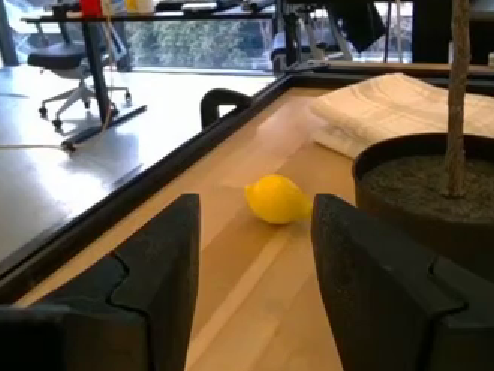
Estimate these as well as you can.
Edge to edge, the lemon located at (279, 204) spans 4.5 cm.
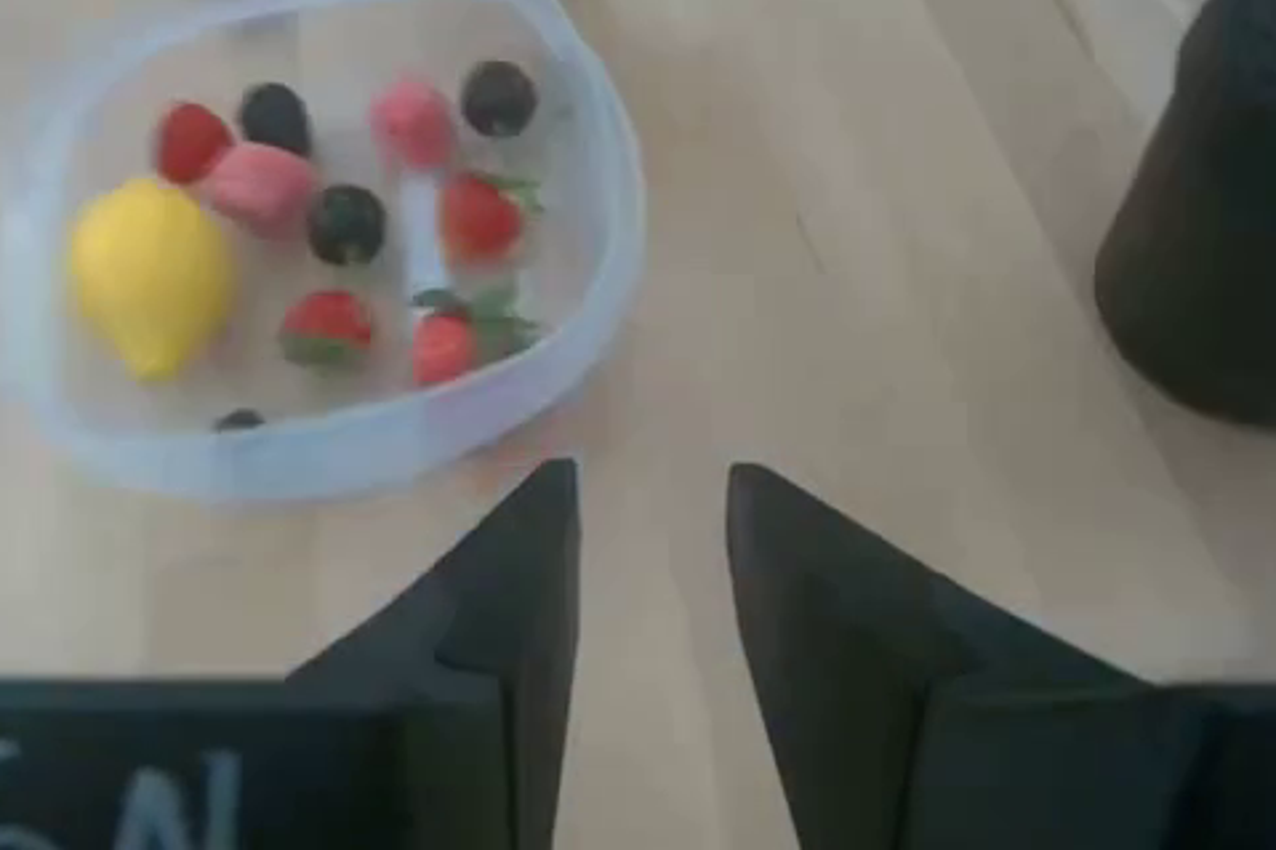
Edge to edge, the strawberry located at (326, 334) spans 2.7 cm.
